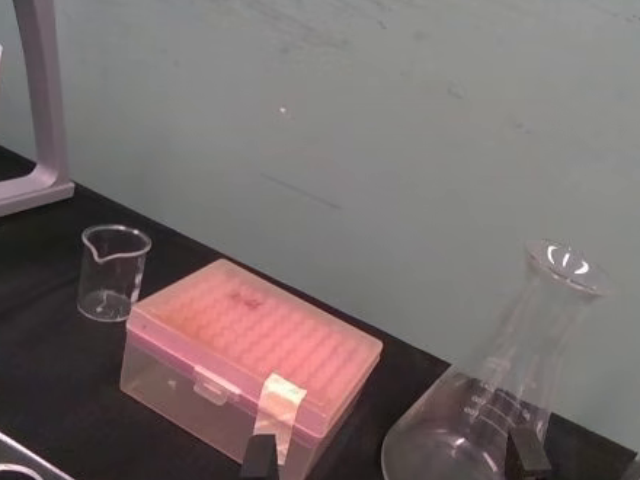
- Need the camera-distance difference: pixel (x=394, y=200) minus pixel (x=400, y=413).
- 0.323 metres
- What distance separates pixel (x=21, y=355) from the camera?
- 0.319 metres
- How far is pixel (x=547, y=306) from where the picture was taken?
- 0.250 metres
